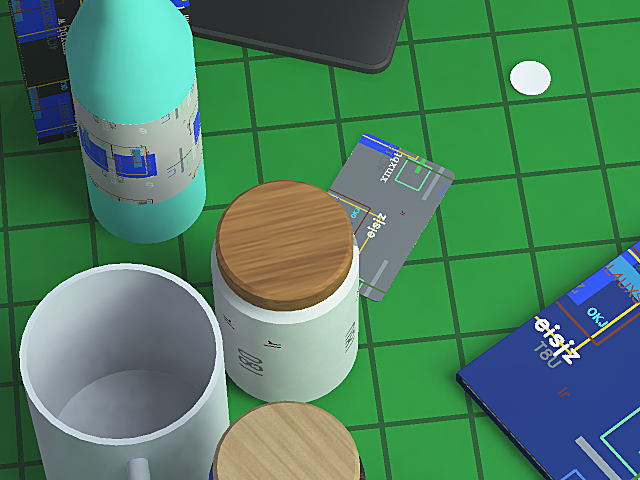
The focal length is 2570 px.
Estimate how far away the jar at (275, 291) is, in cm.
120.5
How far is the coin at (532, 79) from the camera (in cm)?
134.9
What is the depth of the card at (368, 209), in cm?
137.4
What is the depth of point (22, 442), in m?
1.259
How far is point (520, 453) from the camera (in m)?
1.255
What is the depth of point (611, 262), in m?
1.295
